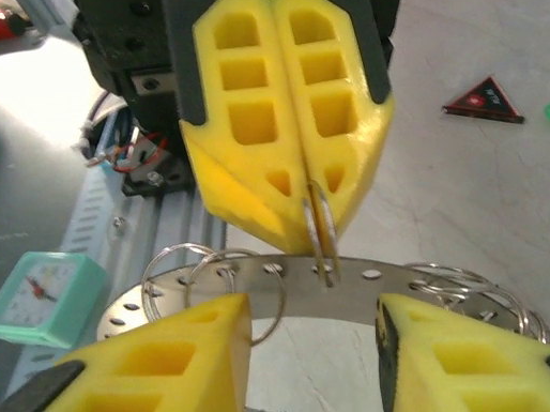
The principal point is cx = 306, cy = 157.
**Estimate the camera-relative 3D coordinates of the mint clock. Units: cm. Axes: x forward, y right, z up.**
29.9, -19.2, -10.3

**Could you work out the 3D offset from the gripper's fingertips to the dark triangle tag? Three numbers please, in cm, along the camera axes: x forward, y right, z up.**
29.0, 16.2, 8.8

